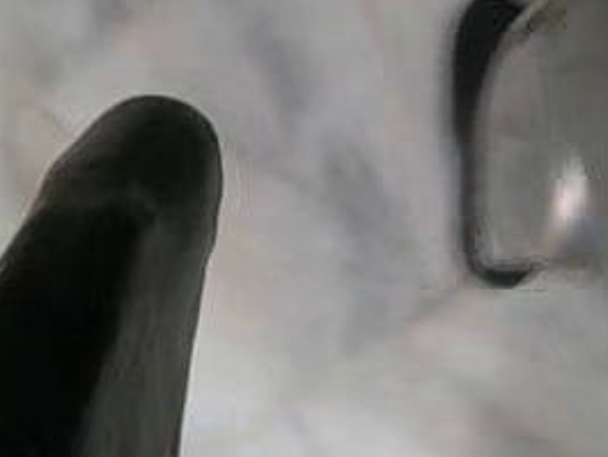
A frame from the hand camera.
The range from the camera to point (278, 412) is 678 mm.
Point (191, 31) sits 615 mm from the camera.
Relative to the camera, point (324, 389) sits at a depth of 668 mm.
Point (476, 375) lies at roughly 648 mm from the camera.
In this image, the depth of point (496, 322) is roughly 636 mm.
Relative to the camera, point (441, 384) sits at a depth of 654 mm.
The distance from the camera to point (106, 79) is 632 mm.
